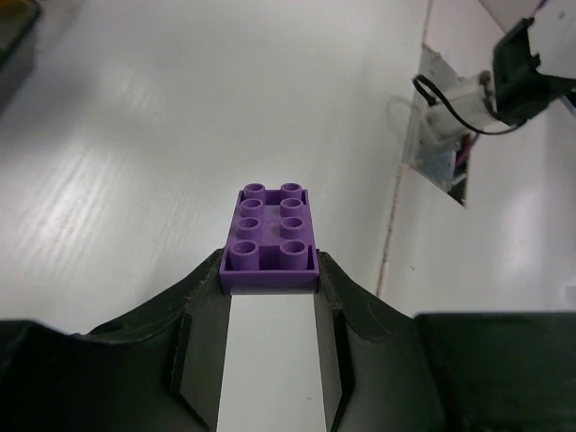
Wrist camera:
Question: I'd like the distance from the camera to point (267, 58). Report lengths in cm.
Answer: Approx. 36.4 centimetres

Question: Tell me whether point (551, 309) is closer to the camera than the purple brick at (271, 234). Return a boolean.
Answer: False

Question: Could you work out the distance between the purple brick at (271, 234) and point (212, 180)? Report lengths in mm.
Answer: Approx. 184 millimetres

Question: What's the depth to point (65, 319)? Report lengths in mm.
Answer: Approx. 236 millimetres

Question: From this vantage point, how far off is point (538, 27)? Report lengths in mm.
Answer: Approx. 351 millimetres

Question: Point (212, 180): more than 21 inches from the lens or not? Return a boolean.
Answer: False

